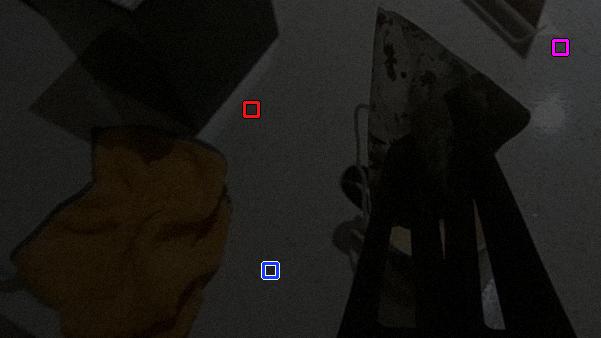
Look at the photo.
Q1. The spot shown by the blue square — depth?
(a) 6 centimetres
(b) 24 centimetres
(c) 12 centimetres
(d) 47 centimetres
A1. d

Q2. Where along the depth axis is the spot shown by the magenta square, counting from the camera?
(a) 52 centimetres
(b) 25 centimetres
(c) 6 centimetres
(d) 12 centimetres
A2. a

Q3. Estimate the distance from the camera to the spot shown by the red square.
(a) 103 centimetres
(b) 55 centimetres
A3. b

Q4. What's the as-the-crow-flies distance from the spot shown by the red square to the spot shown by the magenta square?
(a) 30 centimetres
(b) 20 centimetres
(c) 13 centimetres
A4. a

